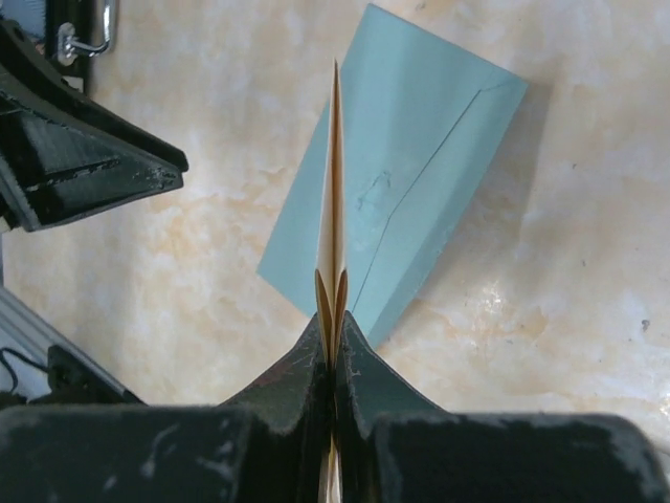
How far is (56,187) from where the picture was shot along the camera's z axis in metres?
0.250

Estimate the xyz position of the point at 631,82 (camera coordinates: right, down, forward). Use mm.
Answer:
(149, -85, 222)

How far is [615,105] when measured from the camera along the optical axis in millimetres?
228

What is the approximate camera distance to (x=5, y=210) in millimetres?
243

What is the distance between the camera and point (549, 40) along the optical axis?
0.239 meters

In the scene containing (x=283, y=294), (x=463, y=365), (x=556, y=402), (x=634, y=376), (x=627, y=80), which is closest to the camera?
(x=627, y=80)

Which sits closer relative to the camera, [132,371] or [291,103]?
[291,103]

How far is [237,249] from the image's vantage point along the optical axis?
0.394m

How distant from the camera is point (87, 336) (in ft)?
1.853

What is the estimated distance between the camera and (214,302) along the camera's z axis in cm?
42.3

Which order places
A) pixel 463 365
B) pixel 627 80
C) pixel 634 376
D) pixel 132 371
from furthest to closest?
pixel 132 371, pixel 463 365, pixel 634 376, pixel 627 80

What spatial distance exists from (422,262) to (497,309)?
56 millimetres

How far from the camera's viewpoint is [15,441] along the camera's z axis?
3.2 cm

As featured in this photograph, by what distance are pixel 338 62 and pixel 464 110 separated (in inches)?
3.75

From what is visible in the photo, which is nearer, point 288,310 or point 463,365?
point 463,365

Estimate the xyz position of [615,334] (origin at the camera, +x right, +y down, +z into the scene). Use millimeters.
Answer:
(156, 46, 246)

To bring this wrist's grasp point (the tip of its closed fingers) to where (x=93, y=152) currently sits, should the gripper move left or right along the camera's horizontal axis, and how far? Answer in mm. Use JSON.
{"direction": "left", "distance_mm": 130}

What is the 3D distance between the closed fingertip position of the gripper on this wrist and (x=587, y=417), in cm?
11.8

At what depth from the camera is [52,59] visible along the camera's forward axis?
16.77 inches

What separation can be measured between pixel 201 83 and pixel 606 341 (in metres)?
0.353

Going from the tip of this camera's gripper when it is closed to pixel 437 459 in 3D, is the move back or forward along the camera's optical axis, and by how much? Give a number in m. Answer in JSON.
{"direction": "back", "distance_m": 0.118}

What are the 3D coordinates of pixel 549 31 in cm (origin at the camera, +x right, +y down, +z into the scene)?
(11.5, -11.7, 23.8)

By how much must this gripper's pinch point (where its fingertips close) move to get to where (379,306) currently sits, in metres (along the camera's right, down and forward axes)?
(0.032, 0.018, 0.177)

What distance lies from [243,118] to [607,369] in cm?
30.7

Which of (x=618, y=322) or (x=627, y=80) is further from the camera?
(x=618, y=322)

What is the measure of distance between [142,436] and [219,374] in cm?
43.1

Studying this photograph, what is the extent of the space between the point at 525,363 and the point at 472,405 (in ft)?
0.159
